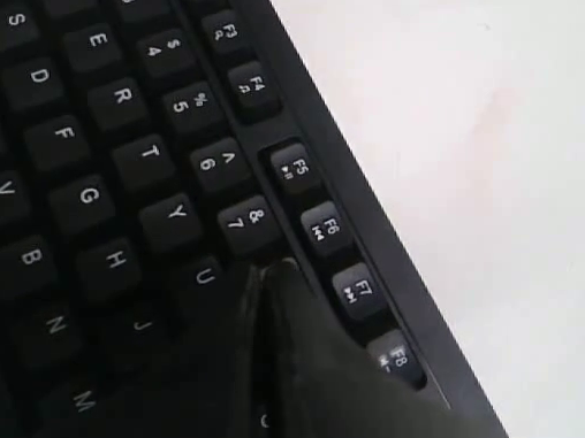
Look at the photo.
Estimate how much forward motion is left before the fingertips draw level with the keyboard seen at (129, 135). Give it in mm. Answer: 53 millimeters
Say the move that gets the fingers lined up with the keyboard. Give it in mm. Answer: 35 millimeters left; 28 millimeters up
